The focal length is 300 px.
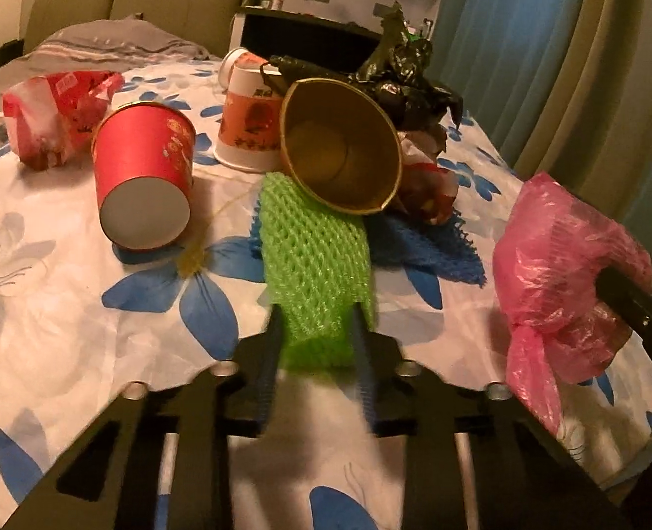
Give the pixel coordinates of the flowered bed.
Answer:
(50, 319)

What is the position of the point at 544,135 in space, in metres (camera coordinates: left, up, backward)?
(-0.512, 0.284, -0.514)

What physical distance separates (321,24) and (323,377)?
147.2 centimetres

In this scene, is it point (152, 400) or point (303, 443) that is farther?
point (303, 443)

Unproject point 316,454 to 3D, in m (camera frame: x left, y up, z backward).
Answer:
(0.003, -0.077, -0.105)

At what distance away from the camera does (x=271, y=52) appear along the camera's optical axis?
132.6 centimetres

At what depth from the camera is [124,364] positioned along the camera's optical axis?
0.105 metres

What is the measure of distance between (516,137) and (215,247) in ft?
2.503

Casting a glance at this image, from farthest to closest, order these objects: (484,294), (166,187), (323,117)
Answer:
1. (484,294)
2. (323,117)
3. (166,187)

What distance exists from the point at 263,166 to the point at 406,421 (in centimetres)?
22.0

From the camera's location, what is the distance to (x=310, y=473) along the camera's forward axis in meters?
0.098

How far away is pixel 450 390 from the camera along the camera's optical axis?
71mm

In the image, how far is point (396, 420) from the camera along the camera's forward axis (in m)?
0.066

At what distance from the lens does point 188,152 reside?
16.3 centimetres

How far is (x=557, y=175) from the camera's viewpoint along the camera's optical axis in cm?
49.7

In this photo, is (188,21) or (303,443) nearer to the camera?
(303,443)

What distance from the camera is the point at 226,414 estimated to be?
6.7 centimetres

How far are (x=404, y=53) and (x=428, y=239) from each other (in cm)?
14.2
